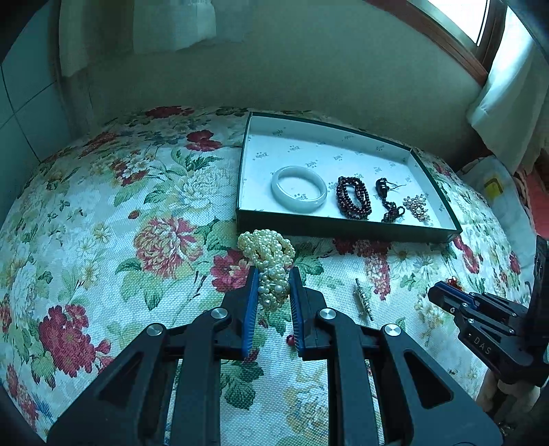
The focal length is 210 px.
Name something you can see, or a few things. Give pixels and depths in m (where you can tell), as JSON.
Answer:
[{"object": "smooth pale jade bangle", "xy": [298, 192]}, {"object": "cluster brooch", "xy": [417, 207], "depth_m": 0.276}, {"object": "bunched pearl necklace", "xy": [268, 256]}, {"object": "shallow rectangular tray", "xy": [343, 228], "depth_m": 0.208}, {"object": "slim metal brooch", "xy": [363, 300], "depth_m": 0.174}, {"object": "coarse woven floral tablecloth", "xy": [103, 212], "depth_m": 0.192}]

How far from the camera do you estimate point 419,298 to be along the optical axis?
0.193 metres

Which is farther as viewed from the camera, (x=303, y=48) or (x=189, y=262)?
(x=303, y=48)

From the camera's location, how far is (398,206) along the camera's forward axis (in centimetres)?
28.1

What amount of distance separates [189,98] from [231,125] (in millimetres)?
189

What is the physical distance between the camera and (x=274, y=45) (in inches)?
14.29

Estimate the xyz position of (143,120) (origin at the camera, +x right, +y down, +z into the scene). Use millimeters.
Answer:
(-284, -221, 357)

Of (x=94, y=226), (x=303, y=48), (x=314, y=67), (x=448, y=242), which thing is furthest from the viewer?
(x=314, y=67)

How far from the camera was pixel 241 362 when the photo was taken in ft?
0.449

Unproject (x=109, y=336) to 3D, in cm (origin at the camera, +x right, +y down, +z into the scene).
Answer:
(-14.3, 9.9, 12.0)

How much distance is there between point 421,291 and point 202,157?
336 mm

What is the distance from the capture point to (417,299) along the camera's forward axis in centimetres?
19.2

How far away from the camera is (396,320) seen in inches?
6.90

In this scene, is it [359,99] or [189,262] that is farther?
[359,99]

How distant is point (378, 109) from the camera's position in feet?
1.647

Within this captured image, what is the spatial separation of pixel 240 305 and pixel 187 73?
53.3cm

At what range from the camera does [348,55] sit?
0.380m

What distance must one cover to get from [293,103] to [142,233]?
1.568 feet
